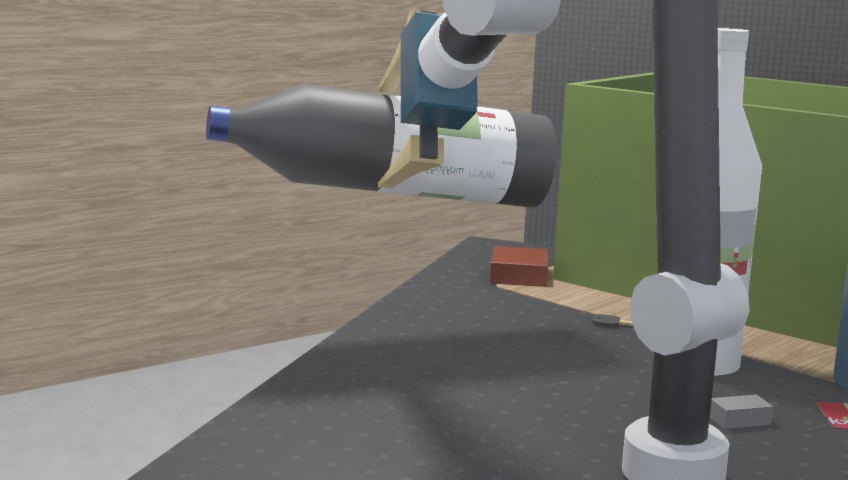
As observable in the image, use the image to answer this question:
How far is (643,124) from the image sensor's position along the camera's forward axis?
120.6 centimetres

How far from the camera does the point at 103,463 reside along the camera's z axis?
292.8 centimetres

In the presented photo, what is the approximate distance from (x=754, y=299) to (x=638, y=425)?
38.0 centimetres

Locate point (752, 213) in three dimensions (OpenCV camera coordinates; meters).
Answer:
(0.286, -0.023, 1.012)

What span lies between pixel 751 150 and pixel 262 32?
8.986 feet

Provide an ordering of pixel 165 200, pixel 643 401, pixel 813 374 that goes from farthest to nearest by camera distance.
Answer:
pixel 165 200 → pixel 813 374 → pixel 643 401

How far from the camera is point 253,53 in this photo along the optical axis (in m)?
3.565

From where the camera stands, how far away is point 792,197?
44.06 inches

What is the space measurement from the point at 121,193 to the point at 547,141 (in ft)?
8.365

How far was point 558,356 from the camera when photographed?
3.510 ft

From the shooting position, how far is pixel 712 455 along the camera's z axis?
2.607ft

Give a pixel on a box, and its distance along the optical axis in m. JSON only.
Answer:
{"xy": [519, 266], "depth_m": 1.277}

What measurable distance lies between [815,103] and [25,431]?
7.914ft

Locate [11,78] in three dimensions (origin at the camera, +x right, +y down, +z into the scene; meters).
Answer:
(-1.116, -0.437, 3.147)

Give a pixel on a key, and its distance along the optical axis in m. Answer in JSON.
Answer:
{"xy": [609, 320], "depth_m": 1.161}

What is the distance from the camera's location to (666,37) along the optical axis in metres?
0.759

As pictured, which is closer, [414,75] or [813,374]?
[414,75]

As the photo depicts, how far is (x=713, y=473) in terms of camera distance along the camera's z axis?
79.8 cm

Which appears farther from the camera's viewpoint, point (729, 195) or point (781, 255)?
point (781, 255)
